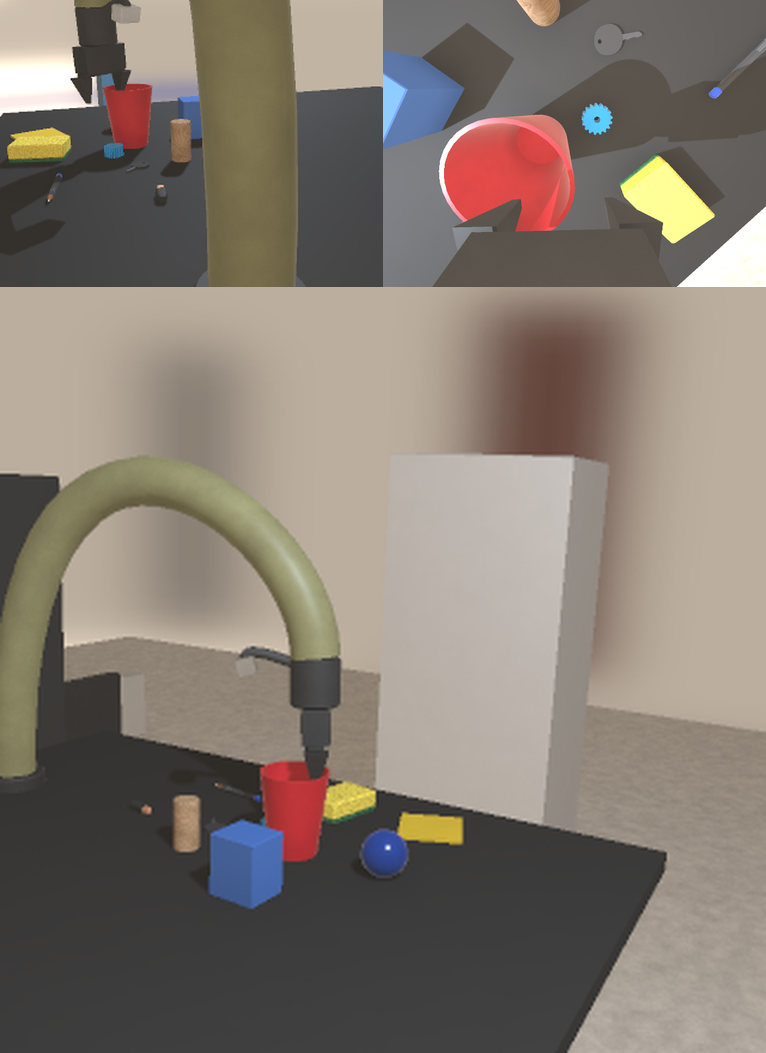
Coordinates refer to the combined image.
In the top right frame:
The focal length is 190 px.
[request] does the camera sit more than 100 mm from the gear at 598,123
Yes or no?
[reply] Yes.
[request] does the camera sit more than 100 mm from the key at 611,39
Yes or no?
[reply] Yes.
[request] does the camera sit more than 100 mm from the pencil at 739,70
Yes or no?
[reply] Yes.
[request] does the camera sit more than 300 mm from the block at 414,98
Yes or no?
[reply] No.
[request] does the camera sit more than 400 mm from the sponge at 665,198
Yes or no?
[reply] No.
